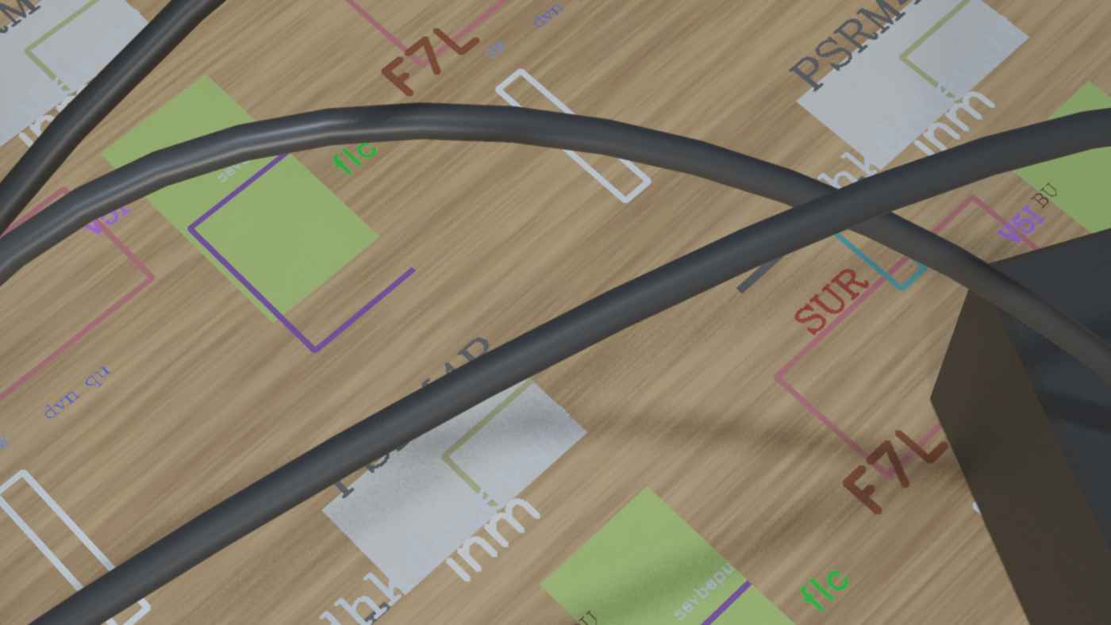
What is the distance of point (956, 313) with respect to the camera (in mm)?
559

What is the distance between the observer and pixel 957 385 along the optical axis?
520mm

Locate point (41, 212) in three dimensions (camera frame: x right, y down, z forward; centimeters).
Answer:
(-8.8, -1.7, 35.2)

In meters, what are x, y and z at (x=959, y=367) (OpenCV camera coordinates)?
(0.101, 0.014, 0.514)

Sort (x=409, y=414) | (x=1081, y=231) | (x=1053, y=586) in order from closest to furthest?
(x=409, y=414)
(x=1053, y=586)
(x=1081, y=231)

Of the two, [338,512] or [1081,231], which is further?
[1081,231]

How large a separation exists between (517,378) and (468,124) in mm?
53

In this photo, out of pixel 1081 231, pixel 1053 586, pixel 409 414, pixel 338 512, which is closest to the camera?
pixel 409 414

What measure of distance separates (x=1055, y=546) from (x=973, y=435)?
4.5 cm

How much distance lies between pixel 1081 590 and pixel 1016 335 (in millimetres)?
60

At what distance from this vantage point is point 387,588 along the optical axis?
52.5 centimetres

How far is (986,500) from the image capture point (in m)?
0.523

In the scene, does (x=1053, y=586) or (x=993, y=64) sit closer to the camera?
(x=1053, y=586)

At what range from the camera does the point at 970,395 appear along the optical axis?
51.2 centimetres

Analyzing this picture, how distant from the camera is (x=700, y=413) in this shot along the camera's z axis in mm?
546

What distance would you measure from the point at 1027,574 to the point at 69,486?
0.245 meters

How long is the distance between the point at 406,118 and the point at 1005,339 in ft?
0.609

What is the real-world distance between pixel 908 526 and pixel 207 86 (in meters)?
0.235

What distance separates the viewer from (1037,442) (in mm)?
474

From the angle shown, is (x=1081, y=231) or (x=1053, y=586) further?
(x=1081, y=231)

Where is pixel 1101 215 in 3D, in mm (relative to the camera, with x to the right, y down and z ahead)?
(151, -27, 573)

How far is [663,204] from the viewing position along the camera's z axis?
22.67 inches

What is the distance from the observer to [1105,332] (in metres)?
0.471
